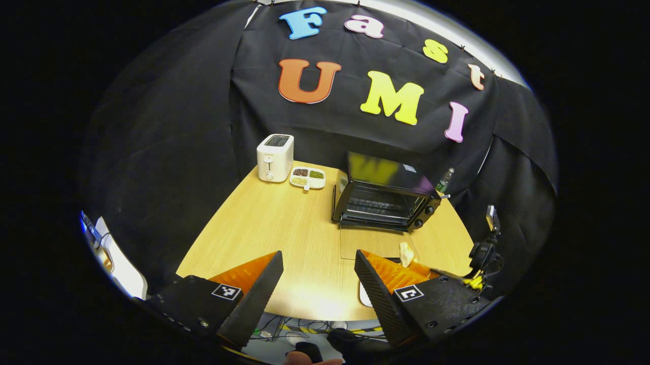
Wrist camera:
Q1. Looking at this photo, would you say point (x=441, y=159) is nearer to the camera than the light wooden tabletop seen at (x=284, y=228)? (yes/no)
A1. No.

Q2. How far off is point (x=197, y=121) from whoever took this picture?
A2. 50.2 cm.

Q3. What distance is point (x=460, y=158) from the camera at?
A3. 81.9 cm.

